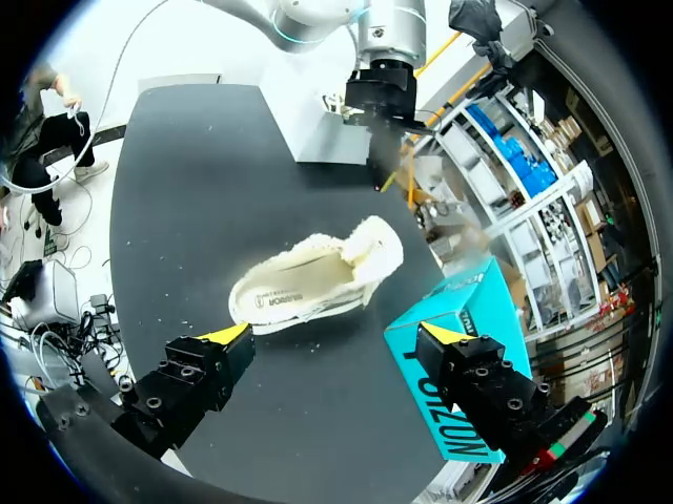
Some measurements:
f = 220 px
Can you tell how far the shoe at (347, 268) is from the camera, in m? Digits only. 0.321
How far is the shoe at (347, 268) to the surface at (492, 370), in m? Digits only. 0.267
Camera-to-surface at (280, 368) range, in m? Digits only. 0.265
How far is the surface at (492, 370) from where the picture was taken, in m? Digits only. 0.057
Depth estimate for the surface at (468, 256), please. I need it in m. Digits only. 1.668
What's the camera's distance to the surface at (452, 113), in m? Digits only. 1.753
